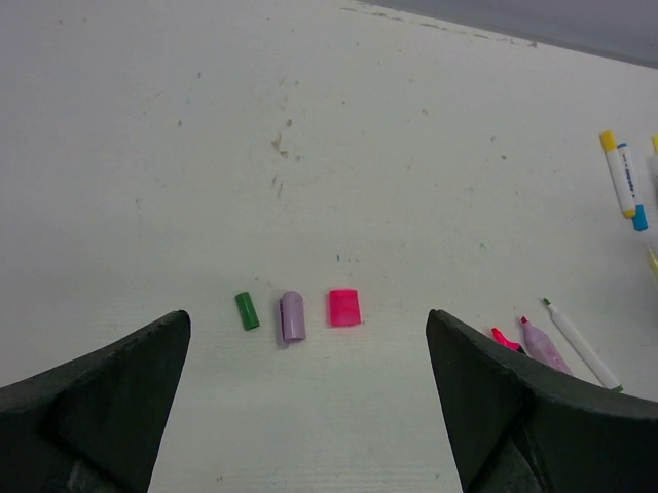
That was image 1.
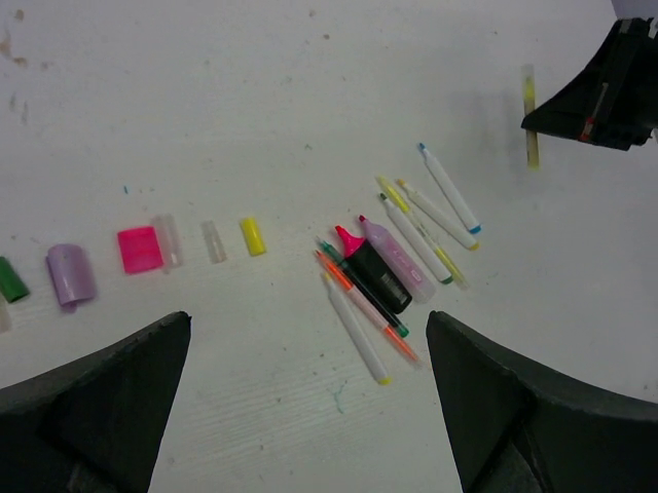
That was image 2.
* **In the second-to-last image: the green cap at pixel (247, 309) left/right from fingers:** Left by 6 centimetres.
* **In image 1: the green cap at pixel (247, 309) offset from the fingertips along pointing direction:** 10 centimetres.
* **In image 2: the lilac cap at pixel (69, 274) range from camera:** 26 centimetres.
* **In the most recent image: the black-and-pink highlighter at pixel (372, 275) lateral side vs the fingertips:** Right.
